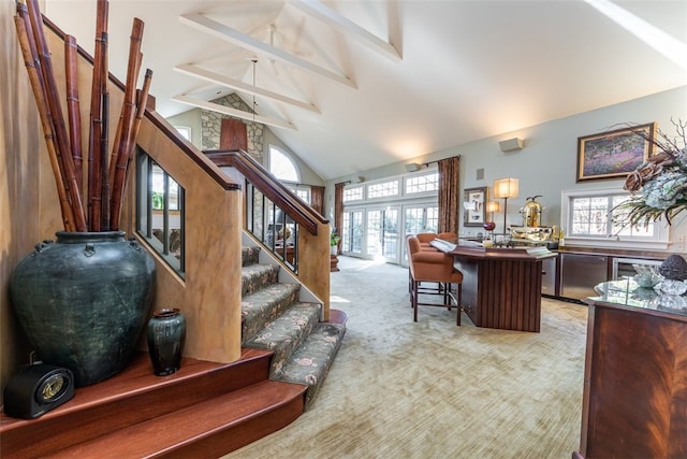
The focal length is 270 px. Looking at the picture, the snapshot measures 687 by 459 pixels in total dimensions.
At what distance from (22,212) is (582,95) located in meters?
5.94

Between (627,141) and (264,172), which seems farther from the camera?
(627,141)

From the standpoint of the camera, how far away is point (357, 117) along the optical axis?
22.0ft

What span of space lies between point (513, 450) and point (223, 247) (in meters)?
1.82

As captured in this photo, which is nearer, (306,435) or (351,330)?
(306,435)

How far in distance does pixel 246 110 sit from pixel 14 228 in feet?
28.7

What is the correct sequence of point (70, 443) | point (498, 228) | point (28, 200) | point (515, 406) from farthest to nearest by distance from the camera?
1. point (498, 228)
2. point (515, 406)
3. point (28, 200)
4. point (70, 443)

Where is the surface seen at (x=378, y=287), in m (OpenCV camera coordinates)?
(0.64, 1.06, 4.94)

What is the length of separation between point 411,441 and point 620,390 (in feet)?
3.07

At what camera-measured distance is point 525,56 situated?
147 inches

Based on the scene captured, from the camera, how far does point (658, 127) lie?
11.4 feet

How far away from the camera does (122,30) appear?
3.95m

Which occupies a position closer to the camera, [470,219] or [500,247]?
[500,247]

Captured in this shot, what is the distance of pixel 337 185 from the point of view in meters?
10.1

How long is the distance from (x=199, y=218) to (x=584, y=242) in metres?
5.25

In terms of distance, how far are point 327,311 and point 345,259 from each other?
6.29m

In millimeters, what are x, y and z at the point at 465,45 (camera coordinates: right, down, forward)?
(1760, -2652, 3918)

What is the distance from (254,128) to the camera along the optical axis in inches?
361

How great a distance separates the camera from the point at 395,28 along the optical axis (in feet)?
13.9

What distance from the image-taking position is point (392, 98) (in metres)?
5.60

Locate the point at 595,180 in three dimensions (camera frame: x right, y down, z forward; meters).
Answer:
(3.72, -0.73, 4.00)

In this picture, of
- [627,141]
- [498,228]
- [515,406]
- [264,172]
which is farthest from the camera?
[498,228]

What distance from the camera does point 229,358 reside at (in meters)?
1.53
